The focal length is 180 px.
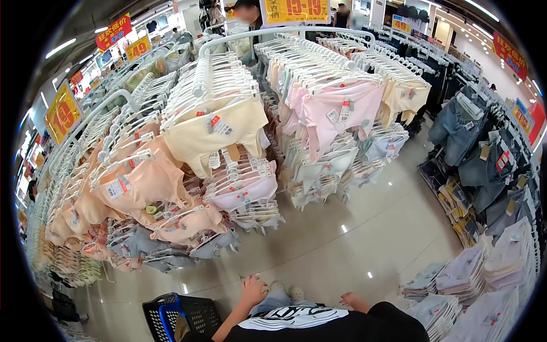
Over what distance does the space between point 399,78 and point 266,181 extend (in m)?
0.669

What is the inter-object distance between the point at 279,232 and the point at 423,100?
1360 mm

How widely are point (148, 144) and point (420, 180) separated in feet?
7.658

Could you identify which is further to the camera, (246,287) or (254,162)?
(254,162)

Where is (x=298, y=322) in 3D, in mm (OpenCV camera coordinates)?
(23, 240, 232)

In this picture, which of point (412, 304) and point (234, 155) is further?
point (412, 304)

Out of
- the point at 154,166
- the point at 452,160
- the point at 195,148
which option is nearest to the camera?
the point at 154,166

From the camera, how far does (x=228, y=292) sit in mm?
1146

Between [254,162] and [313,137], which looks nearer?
[313,137]

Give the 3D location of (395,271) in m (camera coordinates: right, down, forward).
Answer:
(0.974, 0.772, 1.177)

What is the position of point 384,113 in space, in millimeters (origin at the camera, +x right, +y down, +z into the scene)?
(452, -316, 663)

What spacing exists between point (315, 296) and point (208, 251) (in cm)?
84.5

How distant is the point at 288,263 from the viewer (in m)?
1.320

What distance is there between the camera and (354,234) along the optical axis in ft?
4.544

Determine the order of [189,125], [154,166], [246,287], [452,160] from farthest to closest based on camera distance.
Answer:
[452,160] → [246,287] → [189,125] → [154,166]

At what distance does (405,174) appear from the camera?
5.316ft

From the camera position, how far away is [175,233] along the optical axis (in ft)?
2.048

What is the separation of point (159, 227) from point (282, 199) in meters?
1.204

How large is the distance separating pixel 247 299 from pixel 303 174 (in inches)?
22.12

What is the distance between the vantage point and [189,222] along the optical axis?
2.064ft

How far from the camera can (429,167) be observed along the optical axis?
1573 millimetres

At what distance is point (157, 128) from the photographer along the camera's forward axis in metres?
0.400

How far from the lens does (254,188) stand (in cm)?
68.8
